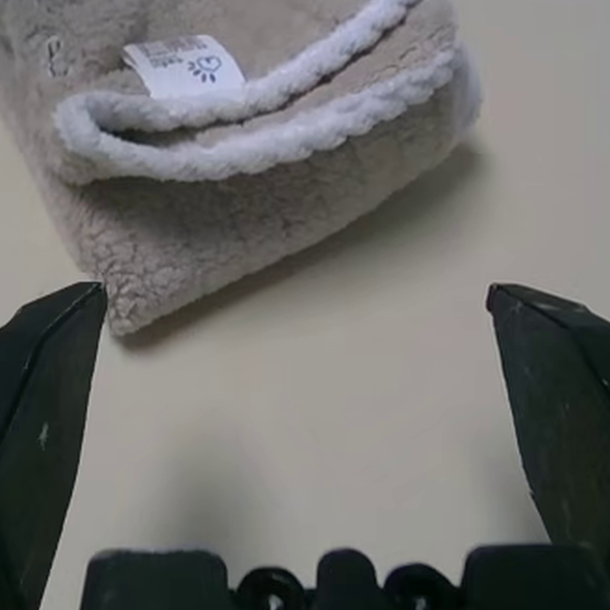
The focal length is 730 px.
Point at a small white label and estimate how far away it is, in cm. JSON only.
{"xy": [188, 65], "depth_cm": 18.9}
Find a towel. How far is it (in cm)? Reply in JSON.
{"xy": [204, 28], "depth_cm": 20.2}
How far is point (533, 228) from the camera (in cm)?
21.3
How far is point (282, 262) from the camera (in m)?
0.202
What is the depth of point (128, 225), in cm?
18.6
